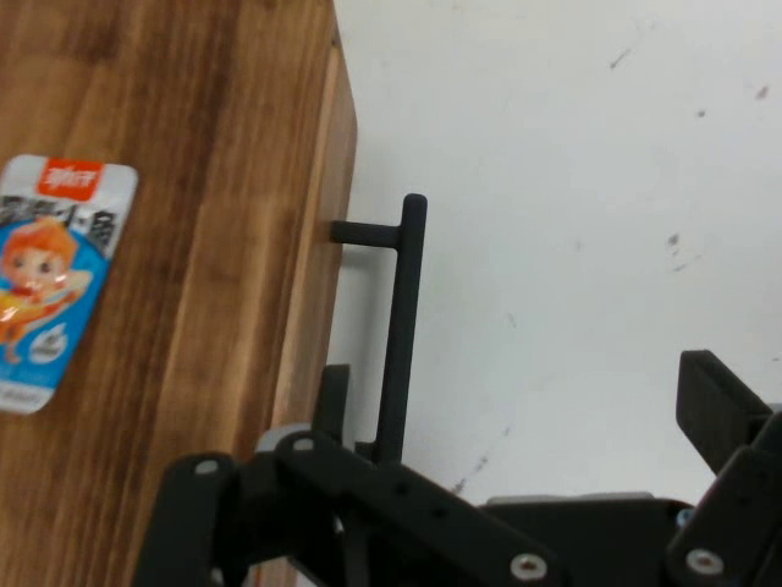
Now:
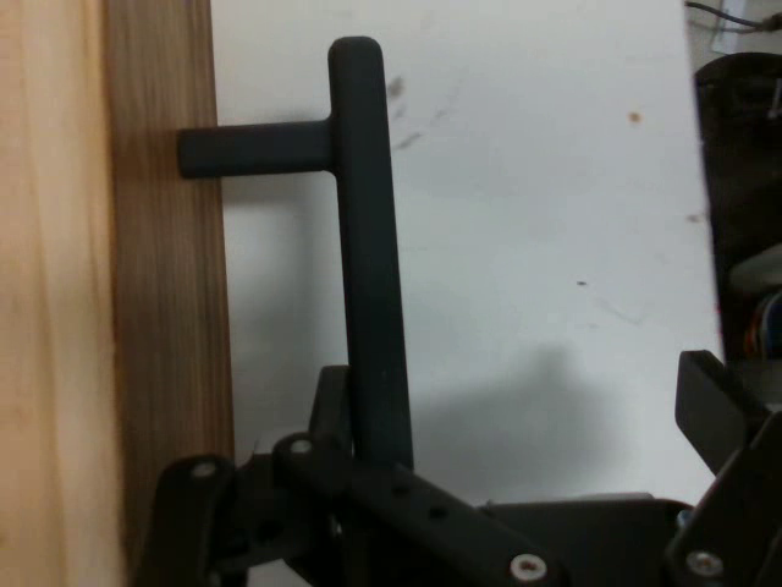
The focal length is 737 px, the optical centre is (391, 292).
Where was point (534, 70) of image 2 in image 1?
[756, 249]
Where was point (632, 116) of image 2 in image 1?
out of view
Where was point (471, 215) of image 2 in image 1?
[716, 319]
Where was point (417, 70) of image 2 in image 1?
[691, 240]
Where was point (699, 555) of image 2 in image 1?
on the gripper
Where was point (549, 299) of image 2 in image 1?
[757, 370]
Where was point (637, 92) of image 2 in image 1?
out of view
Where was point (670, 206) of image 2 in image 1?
out of view
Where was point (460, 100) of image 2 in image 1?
[714, 259]
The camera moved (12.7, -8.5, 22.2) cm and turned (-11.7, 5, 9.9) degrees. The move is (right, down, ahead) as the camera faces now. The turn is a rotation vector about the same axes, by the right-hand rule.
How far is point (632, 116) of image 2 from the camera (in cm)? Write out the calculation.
Match in image 1: out of view, so can't triangulate
Estimated depth ≈ 25.5 cm
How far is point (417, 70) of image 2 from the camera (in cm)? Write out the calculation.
Match in image 1: (691, 240)
Lens distortion: small
Corrected for the turn = (691, 240) rotated by (11.7, -5, -9.9) degrees = (603, 42)
Parallax in x = 603 − 417 = 186 px
Pixels from centre = 603 − 391 = 212 px
Depth = (focal length × move right − pixels from centre × move ahead) / parallax = (737 × 12.7 − 212 × 22.2) / 186 = (9359.9 − 4706.4) / 186 = 4653.5 / 186 = 25.0 cm
